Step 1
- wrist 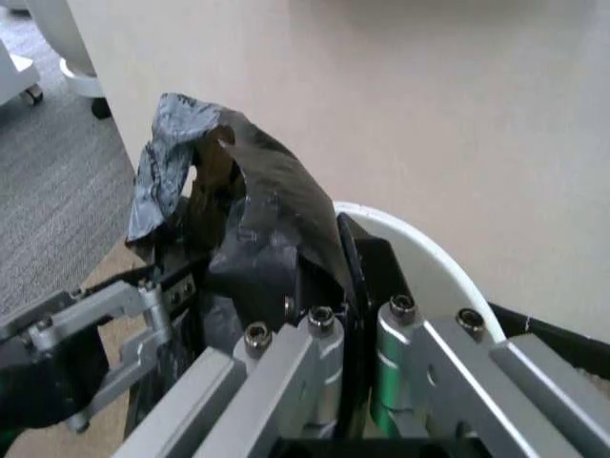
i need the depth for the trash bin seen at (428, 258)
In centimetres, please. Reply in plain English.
Around 26.8 cm.
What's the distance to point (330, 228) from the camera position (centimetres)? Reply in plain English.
Depth: 12.2 cm.
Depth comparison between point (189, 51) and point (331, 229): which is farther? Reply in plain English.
Point (189, 51) lies farther out.
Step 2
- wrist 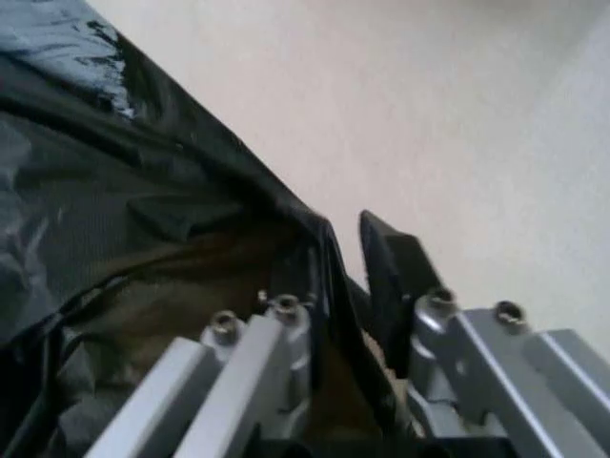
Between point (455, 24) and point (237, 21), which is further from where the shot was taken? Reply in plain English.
Point (237, 21).
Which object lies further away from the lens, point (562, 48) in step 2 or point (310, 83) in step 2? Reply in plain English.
That's point (310, 83) in step 2.
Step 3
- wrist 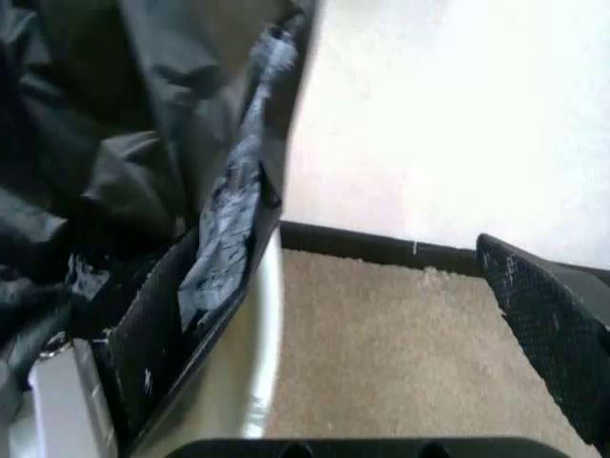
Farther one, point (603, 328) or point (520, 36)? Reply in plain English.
Point (520, 36) sits farther back.
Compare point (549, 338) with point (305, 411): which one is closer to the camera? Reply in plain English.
Looks like point (549, 338).
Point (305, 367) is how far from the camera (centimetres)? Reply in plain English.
I'd say 47.9 cm.
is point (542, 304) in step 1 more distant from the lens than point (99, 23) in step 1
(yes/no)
No.
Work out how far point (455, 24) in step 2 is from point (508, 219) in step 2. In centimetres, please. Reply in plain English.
~14.9 cm
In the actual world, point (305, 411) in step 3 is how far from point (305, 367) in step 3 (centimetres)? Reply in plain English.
Just about 4.9 cm.
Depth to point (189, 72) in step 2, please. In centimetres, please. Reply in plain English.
It's 43.6 cm away.
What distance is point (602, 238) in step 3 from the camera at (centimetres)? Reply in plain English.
The camera is 45.6 cm from point (602, 238) in step 3.
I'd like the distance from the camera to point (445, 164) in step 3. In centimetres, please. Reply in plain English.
I'd estimate 40.6 cm.
